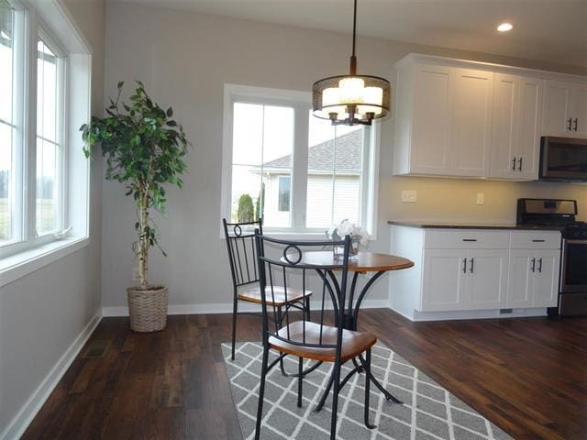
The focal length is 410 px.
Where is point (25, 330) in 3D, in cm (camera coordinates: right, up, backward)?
(-120, -49, -181)

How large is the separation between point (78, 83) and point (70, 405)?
2.08m

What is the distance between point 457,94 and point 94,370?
3.72m

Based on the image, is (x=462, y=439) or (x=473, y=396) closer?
(x=462, y=439)

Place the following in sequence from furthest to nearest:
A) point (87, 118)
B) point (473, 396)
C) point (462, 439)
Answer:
point (87, 118), point (473, 396), point (462, 439)

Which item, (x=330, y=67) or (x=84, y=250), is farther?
(x=330, y=67)

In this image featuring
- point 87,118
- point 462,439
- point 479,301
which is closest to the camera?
point 462,439

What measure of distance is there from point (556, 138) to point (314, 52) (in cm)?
257

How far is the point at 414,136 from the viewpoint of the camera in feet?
12.4

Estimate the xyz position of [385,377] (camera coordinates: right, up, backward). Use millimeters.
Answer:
(558, -952, -2455)

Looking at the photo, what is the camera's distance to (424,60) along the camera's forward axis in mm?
3729

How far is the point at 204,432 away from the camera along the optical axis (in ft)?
6.01

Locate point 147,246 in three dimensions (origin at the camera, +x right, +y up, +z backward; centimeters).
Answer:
(-114, -20, -316)

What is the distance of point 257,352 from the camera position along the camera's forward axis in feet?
9.15

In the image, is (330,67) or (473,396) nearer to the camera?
(473,396)

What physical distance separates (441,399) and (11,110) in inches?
103

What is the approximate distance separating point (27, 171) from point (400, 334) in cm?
281

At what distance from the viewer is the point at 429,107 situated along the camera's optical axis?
3.79m

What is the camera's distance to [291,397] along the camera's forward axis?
2.17m

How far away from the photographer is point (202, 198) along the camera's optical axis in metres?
3.63

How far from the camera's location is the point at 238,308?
371cm

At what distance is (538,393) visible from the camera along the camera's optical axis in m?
2.31

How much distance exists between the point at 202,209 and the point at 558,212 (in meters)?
3.80
